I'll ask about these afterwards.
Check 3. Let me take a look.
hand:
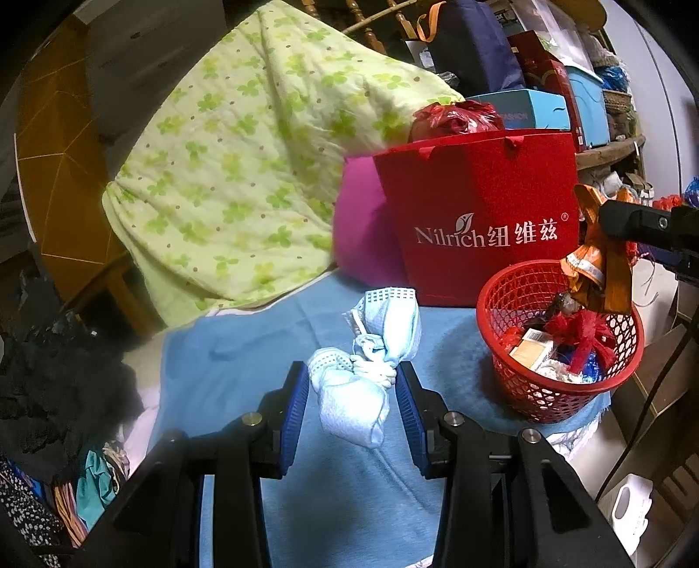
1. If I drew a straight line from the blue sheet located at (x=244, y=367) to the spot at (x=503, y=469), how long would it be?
The straight-line distance between the blue sheet located at (x=244, y=367) and the spot at (x=503, y=469) is 646 mm.
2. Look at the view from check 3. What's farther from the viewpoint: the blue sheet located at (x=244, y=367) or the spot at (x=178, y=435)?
For the blue sheet located at (x=244, y=367) versus the spot at (x=178, y=435), the deeper object is the blue sheet located at (x=244, y=367).
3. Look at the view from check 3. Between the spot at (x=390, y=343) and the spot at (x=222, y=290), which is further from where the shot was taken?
Of the pair the spot at (x=222, y=290) and the spot at (x=390, y=343), the one farther out is the spot at (x=222, y=290).
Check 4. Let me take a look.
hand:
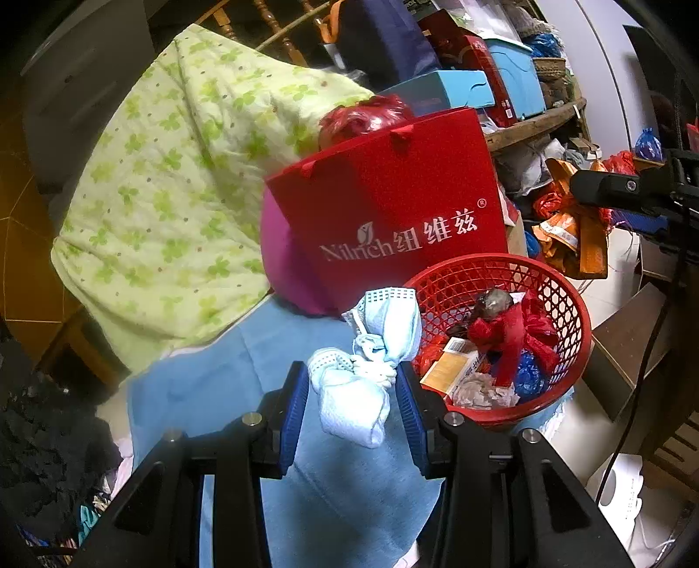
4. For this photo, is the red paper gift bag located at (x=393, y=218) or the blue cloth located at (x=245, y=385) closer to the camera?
Comparing how far the red paper gift bag located at (x=393, y=218) and the blue cloth located at (x=245, y=385) are from the camera, the nearer is the red paper gift bag.
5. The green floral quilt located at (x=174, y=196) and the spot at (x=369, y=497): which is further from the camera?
In terms of distance to the camera, between the green floral quilt located at (x=174, y=196) and the spot at (x=369, y=497) the larger belongs to the green floral quilt located at (x=174, y=196).
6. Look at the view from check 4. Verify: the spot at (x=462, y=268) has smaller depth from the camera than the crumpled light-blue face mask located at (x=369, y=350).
nope
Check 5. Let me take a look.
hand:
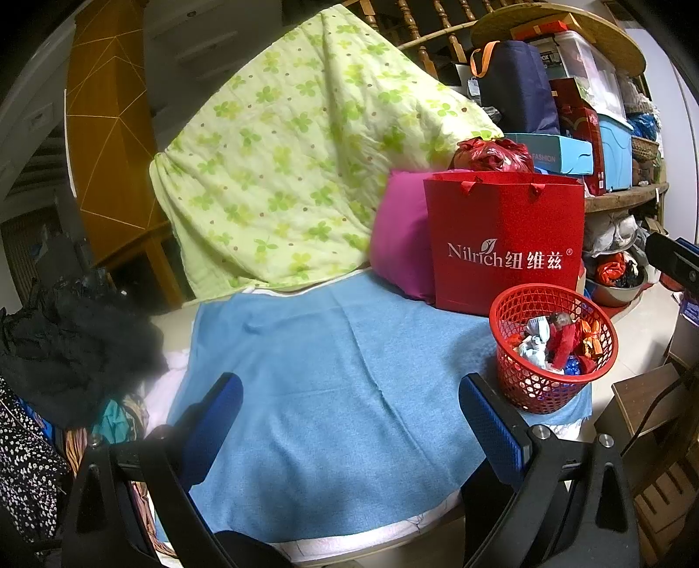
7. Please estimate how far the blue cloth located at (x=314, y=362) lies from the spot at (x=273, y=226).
In the real scene, the blue cloth located at (x=314, y=362) and the spot at (x=273, y=226) are separated by 743 mm, point to point.
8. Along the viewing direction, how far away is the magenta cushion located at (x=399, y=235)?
Seen from the camera, the magenta cushion located at (x=399, y=235) lies at a depth of 715 mm.
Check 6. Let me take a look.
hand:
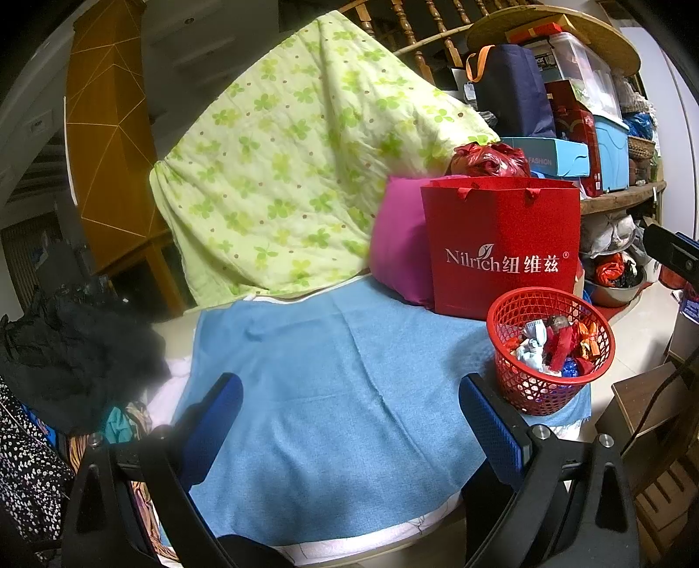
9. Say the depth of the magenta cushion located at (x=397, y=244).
In camera coordinates, the magenta cushion located at (x=397, y=244) has a depth of 727 mm.
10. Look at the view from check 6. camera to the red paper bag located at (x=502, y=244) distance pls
The estimated depth of the red paper bag located at (x=502, y=244) from the camera is 441 mm.
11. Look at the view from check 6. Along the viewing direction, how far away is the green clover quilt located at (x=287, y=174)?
Relative to the camera, the green clover quilt located at (x=287, y=174) sits at a depth of 1092 mm.
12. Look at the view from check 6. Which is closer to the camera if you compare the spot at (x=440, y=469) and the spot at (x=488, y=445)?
Between the spot at (x=440, y=469) and the spot at (x=488, y=445), the one more in the foreground is the spot at (x=488, y=445).
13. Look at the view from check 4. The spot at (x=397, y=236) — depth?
The spot at (x=397, y=236) lies at roughly 368 mm from the camera.
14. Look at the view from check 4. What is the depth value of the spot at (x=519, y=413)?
Seen from the camera, the spot at (x=519, y=413) lies at a depth of 164 mm.
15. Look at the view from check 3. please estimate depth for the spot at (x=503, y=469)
The range from the camera to the spot at (x=503, y=469) is 61 mm.
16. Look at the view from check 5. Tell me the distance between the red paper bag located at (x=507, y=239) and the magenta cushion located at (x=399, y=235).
The actual distance between the red paper bag located at (x=507, y=239) and the magenta cushion located at (x=399, y=235) is close to 330 mm.
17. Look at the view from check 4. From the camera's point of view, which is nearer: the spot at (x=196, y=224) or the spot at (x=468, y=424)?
Between the spot at (x=468, y=424) and the spot at (x=196, y=224), the nearer to the camera turns out to be the spot at (x=468, y=424).
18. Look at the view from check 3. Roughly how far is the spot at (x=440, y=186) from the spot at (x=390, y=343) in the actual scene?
A string stretched from the spot at (x=440, y=186) to the spot at (x=390, y=343) would measure 327 mm.
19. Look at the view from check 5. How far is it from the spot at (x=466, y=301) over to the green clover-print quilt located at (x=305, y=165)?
The straight-line distance between the spot at (x=466, y=301) and the green clover-print quilt located at (x=305, y=165) is 905 mm.
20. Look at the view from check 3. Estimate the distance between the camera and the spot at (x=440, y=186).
The spot at (x=440, y=186) appears at a camera distance of 359 mm.
